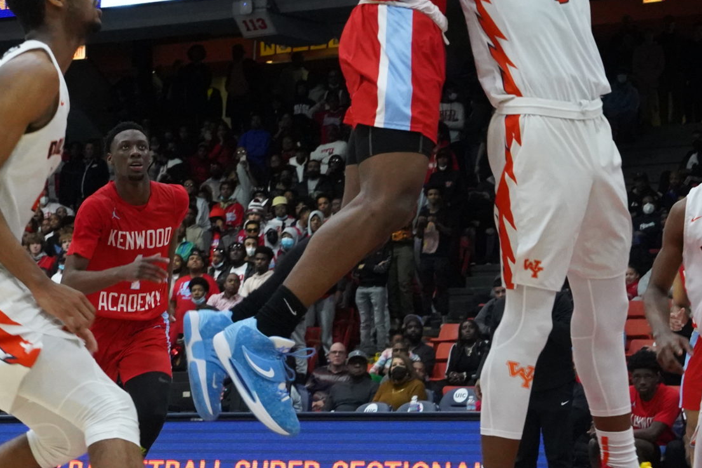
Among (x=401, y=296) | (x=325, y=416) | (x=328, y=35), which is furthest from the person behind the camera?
(x=328, y=35)

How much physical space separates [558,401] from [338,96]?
11.3m

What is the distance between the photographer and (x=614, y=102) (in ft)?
64.9

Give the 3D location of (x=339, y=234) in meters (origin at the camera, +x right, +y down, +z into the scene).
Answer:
(-0.04, 0.00, 5.48)

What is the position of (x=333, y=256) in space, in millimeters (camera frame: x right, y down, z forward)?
(-57, 73, 5516)

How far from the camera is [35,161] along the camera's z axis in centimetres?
493

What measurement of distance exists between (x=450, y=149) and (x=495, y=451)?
13.1m

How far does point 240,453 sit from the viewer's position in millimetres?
12625

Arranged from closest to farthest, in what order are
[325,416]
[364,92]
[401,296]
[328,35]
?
[364,92], [325,416], [401,296], [328,35]

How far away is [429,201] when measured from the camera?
18.0 m

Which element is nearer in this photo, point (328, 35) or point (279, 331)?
point (279, 331)

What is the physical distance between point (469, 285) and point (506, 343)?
12.6 metres

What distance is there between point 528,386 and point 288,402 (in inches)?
31.6

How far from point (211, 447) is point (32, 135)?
8093 millimetres

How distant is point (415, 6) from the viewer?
5.67 metres

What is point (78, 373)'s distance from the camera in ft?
16.1

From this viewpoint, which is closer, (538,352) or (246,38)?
(538,352)

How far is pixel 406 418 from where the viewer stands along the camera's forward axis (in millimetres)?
11790

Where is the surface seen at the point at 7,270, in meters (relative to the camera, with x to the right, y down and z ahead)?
(-1.01, 0.11, 4.86)

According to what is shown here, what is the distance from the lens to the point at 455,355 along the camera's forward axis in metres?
13.8

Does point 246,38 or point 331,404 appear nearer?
point 331,404

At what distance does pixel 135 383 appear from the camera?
7886 mm

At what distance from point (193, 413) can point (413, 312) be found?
169 inches
